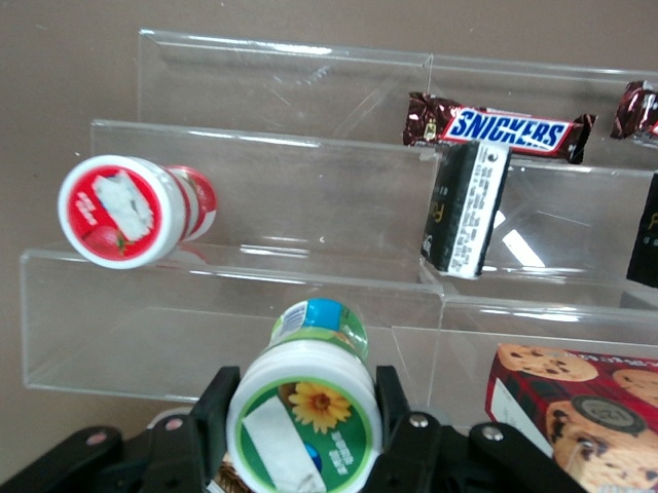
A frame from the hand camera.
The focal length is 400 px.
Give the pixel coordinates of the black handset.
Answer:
black handset not visible
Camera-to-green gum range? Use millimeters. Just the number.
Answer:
129
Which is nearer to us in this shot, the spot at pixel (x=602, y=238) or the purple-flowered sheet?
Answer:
not found
